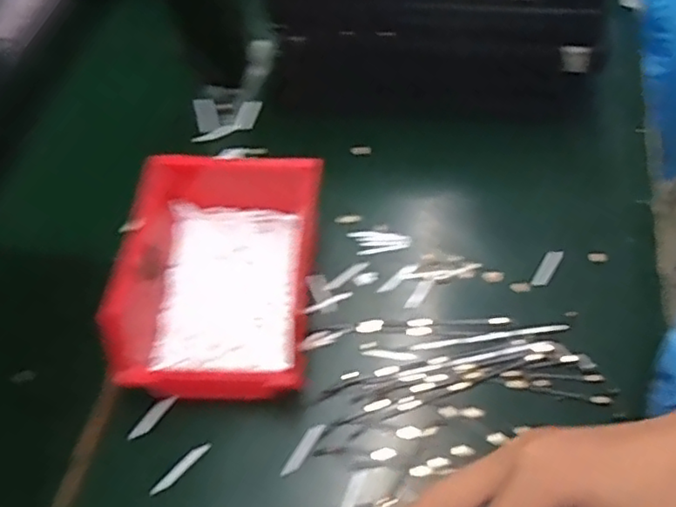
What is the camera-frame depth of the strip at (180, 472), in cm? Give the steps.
Opposite edges: (152, 496), (206, 443)
Real size parallel to the image plane ≈ 4.5 cm
Apparent size = √((206 − 152)² + (496 − 443)²) = 76 px
Focal length ≈ 630 px
Depth = focal length × real size / apparent size = 630 × 4.5 / 76 = 37.3 cm
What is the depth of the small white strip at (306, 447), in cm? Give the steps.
Opposite edges: (319, 424), (285, 476)
Real size parallel to the image plane ≈ 3.7 cm
Apparent size = √((319 − 285)² + (476 − 424)²) = 62 px
Depth = focal length × real size / apparent size = 630 × 3.7 / 62 = 37.6 cm
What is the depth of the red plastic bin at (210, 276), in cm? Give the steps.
Opposite edges: (210, 156), (210, 399)
Real size parallel to the image plane ≈ 15.3 cm
Apparent size = 399 − 156 = 243 px
Depth = focal length × real size / apparent size = 630 × 15.3 / 243 = 39.7 cm
